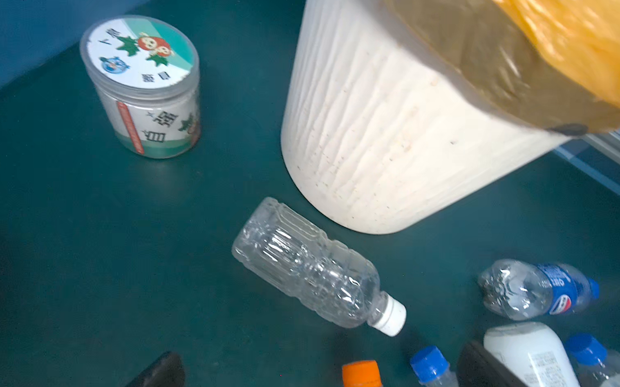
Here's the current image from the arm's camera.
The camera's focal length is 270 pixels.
(1) distance camera the surface at (x=549, y=144)
Answer in a sentence.
Solution: The camera sees the surface at (x=549, y=144) at a depth of 0.158 m.
(2) What's the camera depth reading for the surface at (x=423, y=329)? Answer in a sentence.
Solution: The surface at (x=423, y=329) has a depth from the camera of 0.286 m.
(3) Camera-to-surface at (x=144, y=69) range? Answer in a sentence.
Solution: The distance from the camera to the surface at (x=144, y=69) is 0.216 m.
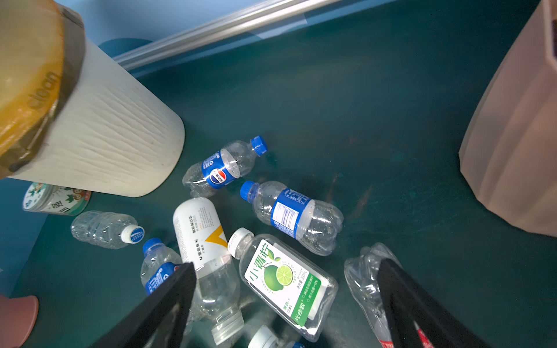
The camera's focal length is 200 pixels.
(4) distance camera the surface at (x=109, y=126)
Answer in a sentence.
Solution: The camera sees the surface at (x=109, y=126) at a depth of 0.312 m.
(5) What's the camera depth reading for the surface at (x=387, y=110)? Answer in a sentence.
Solution: The surface at (x=387, y=110) has a depth from the camera of 0.326 m.
(6) Camera-to-surface at (x=416, y=317) range? Answer in a sentence.
Solution: The distance from the camera to the surface at (x=416, y=317) is 0.072 m.
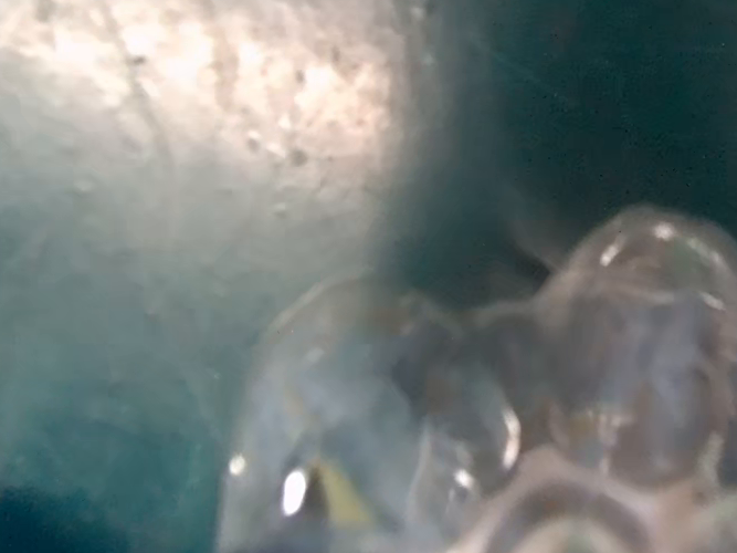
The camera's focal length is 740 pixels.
(7) distance camera the surface at (x=322, y=260)
Answer in a sentence.
Solution: The camera sees the surface at (x=322, y=260) at a depth of 0.095 m.
(8) What's the camera depth reading for the surface at (x=540, y=211)? Answer in a sentence.
Solution: The surface at (x=540, y=211) has a depth from the camera of 0.083 m.
(9) Camera-to-surface at (x=9, y=397) range? Answer in a sentence.
Solution: The distance from the camera to the surface at (x=9, y=397) is 0.124 m.
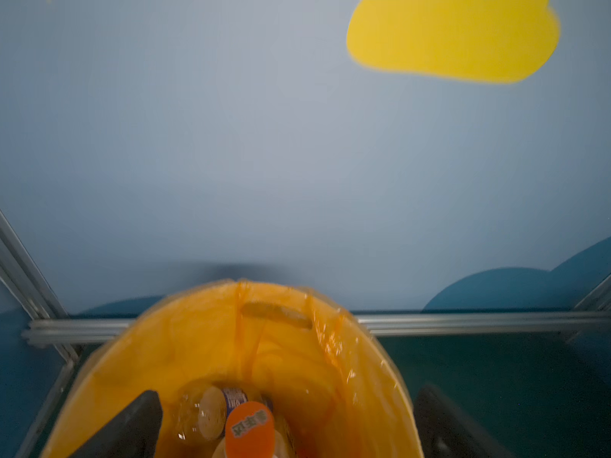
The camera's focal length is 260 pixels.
(10) distance camera the surface at (x=436, y=383)
Answer in a sentence.
Solution: The camera sees the surface at (x=436, y=383) at a depth of 0.552 m.
(11) What's the camera depth reading for the surface at (x=571, y=170)? Answer in a sentence.
Solution: The surface at (x=571, y=170) has a depth from the camera of 0.413 m.
(12) Camera-to-surface at (x=551, y=103) range? Answer in a sentence.
Solution: The distance from the camera to the surface at (x=551, y=103) is 0.357 m.
